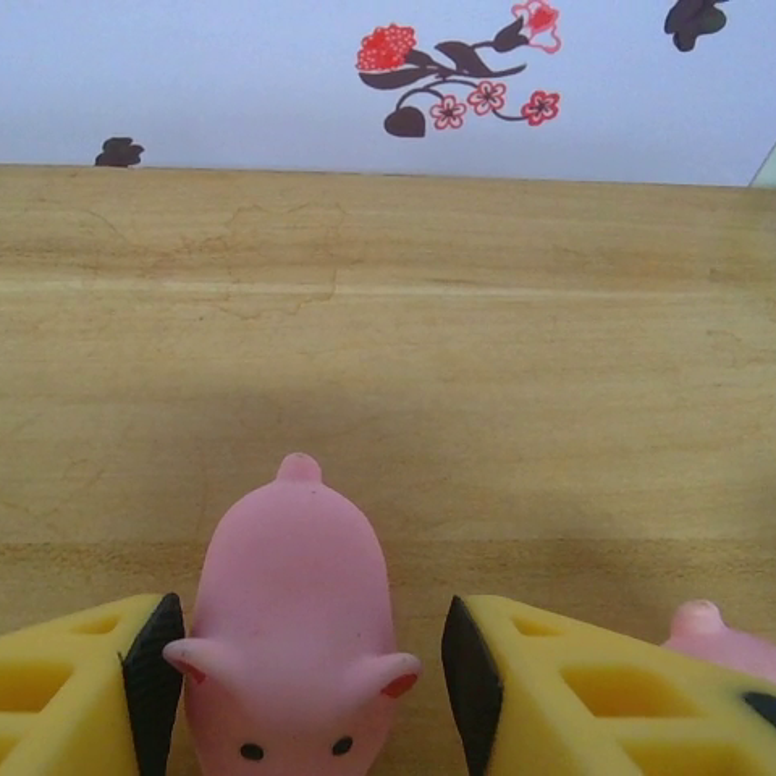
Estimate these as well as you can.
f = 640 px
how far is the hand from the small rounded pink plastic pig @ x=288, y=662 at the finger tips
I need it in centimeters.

2 centimeters.

